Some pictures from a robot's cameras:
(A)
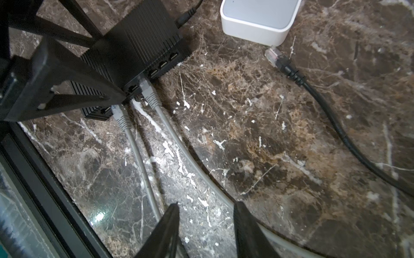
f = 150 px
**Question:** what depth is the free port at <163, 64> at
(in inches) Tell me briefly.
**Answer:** 6.3 inches.

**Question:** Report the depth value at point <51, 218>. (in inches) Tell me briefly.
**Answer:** 7.8 inches or so.

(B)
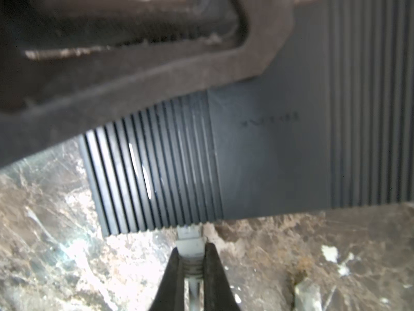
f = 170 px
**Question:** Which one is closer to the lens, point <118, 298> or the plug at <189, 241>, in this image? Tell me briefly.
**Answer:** the plug at <189, 241>

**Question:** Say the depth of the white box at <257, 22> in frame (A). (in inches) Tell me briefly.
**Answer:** 5.4 inches, roughly.

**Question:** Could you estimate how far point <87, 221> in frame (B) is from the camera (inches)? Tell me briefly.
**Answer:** Somewhere near 3.9 inches.

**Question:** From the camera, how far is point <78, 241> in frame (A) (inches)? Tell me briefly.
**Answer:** I'd estimate 7.3 inches.

